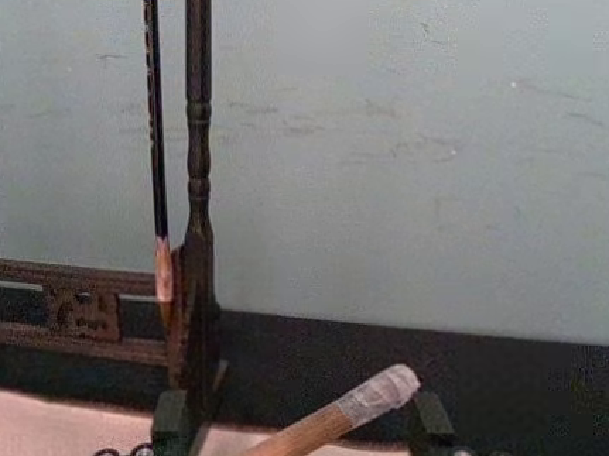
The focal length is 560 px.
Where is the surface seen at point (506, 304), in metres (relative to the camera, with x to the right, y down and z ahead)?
(0.168, 0.064, 0.471)

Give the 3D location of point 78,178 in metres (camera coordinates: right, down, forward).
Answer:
(-0.200, -0.044, 0.483)

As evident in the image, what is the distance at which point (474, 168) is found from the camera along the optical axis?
435 mm

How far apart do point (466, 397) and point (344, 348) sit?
0.100 m

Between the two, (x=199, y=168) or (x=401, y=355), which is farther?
(x=401, y=355)

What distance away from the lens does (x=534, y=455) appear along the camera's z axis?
1.146 feet

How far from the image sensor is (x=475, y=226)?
451 millimetres

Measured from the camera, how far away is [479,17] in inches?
15.61

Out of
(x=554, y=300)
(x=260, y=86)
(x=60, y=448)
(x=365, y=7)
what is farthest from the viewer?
(x=554, y=300)

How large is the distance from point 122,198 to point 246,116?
137mm

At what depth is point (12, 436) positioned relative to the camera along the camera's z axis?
1.104 feet

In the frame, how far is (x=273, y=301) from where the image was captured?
498mm

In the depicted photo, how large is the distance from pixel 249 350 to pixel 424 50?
0.264 meters

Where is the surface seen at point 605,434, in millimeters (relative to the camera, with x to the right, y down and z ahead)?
(196, 135, 370)

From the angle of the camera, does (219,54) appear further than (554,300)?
No

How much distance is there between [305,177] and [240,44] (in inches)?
4.53

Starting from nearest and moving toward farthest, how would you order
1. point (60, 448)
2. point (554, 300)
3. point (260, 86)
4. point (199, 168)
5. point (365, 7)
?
point (199, 168), point (60, 448), point (365, 7), point (260, 86), point (554, 300)

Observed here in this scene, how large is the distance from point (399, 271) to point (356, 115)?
136 millimetres

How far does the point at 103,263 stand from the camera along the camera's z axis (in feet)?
1.670

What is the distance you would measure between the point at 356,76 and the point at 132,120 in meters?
0.187

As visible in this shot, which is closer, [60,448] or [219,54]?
[60,448]

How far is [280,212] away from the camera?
46.9 cm

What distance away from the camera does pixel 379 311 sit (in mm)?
488
